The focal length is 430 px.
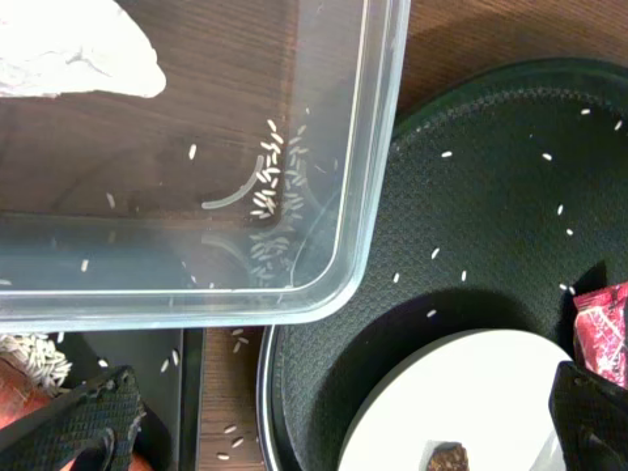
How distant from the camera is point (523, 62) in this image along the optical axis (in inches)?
8.87

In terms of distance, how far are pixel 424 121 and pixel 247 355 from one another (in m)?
0.16

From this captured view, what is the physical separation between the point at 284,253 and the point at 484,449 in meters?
0.20

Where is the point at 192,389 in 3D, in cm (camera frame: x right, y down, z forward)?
(-6.3, 8.0, 22.7)

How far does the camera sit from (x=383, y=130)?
0.12 metres

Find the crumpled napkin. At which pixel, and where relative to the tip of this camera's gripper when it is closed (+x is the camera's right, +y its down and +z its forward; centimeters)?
[35, 59], offset (-11.9, -10.5, 8.5)

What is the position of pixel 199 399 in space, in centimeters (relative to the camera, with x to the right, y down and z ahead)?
(-6.0, 8.7, 22.9)

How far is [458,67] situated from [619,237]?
0.560 ft

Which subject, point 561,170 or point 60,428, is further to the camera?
point 561,170

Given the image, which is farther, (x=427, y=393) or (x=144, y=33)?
(x=427, y=393)

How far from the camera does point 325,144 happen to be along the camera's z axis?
22.0 cm

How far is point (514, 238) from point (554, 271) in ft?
0.14

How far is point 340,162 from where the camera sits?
0.446ft

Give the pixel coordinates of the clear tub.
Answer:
(374, 156)

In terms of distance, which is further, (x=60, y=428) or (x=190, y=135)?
(x=190, y=135)

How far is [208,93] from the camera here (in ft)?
0.67

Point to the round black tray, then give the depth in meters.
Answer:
(520, 170), 0.248 meters

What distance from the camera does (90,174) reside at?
0.651ft

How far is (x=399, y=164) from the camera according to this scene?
0.23 m

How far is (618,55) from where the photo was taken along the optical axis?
25.4cm
